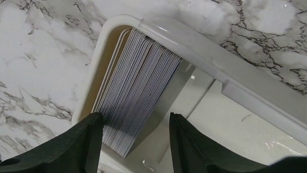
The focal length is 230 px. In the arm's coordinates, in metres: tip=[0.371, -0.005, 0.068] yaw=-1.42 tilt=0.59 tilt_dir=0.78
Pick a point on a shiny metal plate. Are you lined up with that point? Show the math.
Shiny metal plate: pixel (143, 86)
Spot straight below the gripper: (135, 118)
Error right in the image ≈ 0.009 m
Error up in the image ≈ 0.027 m
Image right, in the arm's axes = (cos(yaw), sin(yaw)) = (cos(-1.42), sin(-1.42)) = (0.150, -0.989)
Image up, in the arm's axes = (-sin(yaw), cos(yaw)) = (0.989, 0.150)
Move = error right × image right + error up × image up = 0.009 × (0.150, -0.989) + 0.027 × (0.989, 0.150) = (0.028, -0.005) m
Goal = tip + move = (0.371, -0.005) + (0.028, -0.005) = (0.399, -0.010) m
Distance to move = √(0.028² + (-0.005)²) = 0.028 m
Lined up (within 0.02 m)? 0.028 ≥ 0.02, so no
